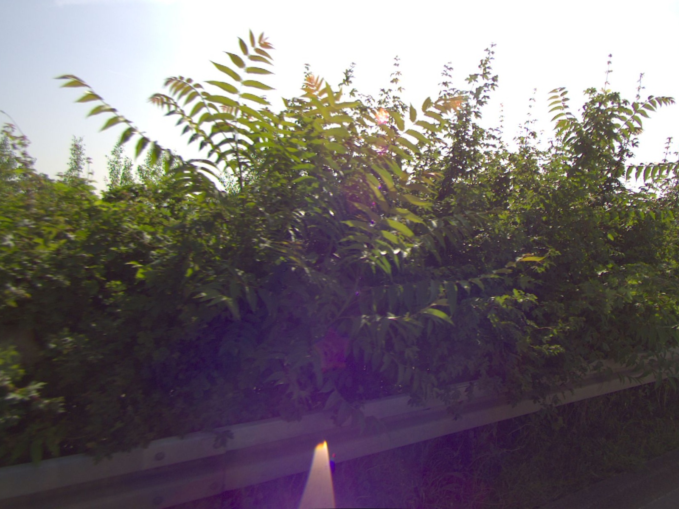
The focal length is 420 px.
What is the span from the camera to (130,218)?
2.35 meters

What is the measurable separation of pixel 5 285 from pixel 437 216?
171cm

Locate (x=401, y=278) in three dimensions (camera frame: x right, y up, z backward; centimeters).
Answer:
(26, -10, -174)

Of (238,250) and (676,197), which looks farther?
(676,197)

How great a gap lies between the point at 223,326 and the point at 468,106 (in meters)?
1.91

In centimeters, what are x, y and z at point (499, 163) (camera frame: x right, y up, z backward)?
(109, 59, -279)

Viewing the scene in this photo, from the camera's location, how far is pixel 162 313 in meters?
1.80

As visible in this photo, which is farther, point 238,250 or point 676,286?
point 676,286

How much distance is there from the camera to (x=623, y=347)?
2.49m

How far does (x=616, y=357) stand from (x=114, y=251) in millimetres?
3003

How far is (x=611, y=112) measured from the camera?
262 centimetres

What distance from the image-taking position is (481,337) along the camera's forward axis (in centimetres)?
228

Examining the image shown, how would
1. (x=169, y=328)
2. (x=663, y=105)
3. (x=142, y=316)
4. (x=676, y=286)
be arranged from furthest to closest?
1. (x=676, y=286)
2. (x=663, y=105)
3. (x=169, y=328)
4. (x=142, y=316)

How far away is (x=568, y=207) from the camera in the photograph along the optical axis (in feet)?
8.92

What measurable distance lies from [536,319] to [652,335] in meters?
0.93

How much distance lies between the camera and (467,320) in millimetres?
1895

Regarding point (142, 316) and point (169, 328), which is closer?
point (142, 316)

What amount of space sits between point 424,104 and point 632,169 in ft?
5.45

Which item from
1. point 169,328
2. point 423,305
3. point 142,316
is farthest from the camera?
point 169,328

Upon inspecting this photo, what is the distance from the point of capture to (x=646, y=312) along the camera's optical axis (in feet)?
8.46

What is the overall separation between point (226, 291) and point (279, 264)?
0.89 ft

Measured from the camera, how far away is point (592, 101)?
266cm

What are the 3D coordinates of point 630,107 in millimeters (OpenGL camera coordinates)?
(1911, 930, -2644)
